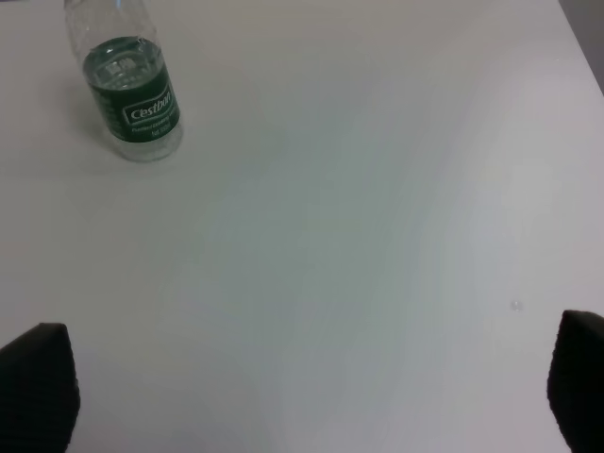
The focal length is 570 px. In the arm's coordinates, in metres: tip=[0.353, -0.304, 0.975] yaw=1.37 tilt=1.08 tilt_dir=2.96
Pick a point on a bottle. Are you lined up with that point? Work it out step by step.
Bottle: at (128, 92)
Spot straight below the gripper: below the picture
Offset right in the picture ~ -0.130 m
Offset up in the picture ~ 0.282 m
Picture right, in the arm's axes = (cos(yaw), sin(yaw)) = (cos(1.37), sin(1.37)) = (0.199, 0.980)
Picture up, in the arm's axes = (-sin(yaw), cos(yaw)) = (-0.980, 0.199)
Move = offset right * picture right + offset up * picture up = -0.130 * (0.199, 0.980) + 0.282 * (-0.980, 0.199) = (-0.302, -0.071) m
Target = tip + move = (0.353, -0.304) + (-0.302, -0.071) = (0.051, -0.375) m
Length of the move = sqrt((-0.302)**2 + (-0.071)**2) = 0.310 m
Lined up (within 0.02 m)? 0.310 >= 0.02, so no
